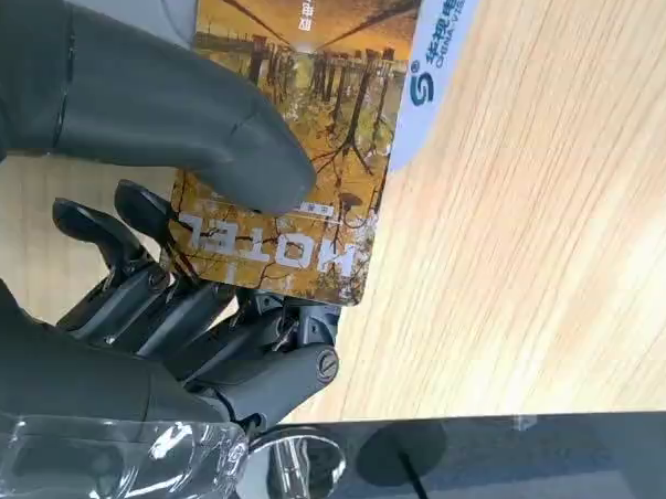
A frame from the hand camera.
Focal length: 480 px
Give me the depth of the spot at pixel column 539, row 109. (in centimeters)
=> 19.5 cm or so.
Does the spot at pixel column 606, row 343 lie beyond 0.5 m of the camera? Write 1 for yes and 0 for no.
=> 0
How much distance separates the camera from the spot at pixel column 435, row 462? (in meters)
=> The depth is 1.517 m.
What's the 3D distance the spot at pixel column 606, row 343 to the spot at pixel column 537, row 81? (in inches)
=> approx 6.2 in
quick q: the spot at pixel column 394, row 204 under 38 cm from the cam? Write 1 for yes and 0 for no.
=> 1
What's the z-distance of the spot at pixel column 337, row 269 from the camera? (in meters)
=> Somewhere near 0.122 m.
